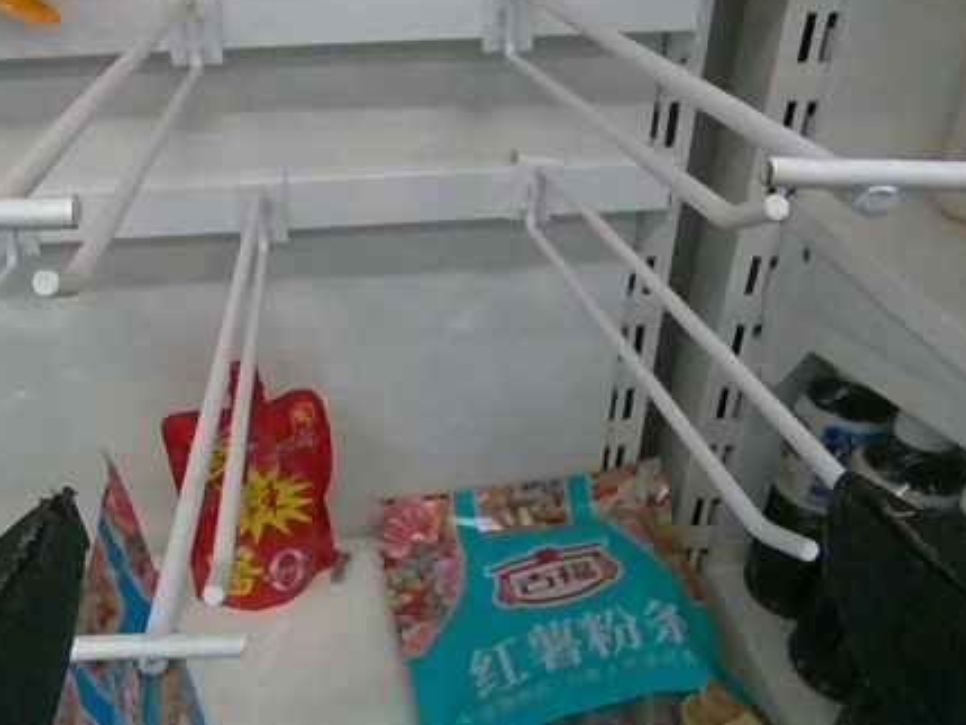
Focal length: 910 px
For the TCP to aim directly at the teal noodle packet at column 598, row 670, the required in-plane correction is 11.5 cm right and 32.9 cm down.
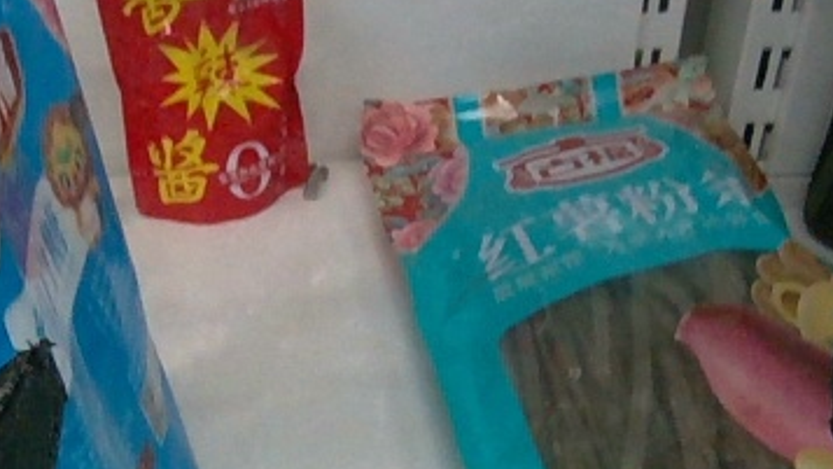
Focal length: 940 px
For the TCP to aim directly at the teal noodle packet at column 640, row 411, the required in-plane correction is 8.9 cm right and 16.2 cm down.
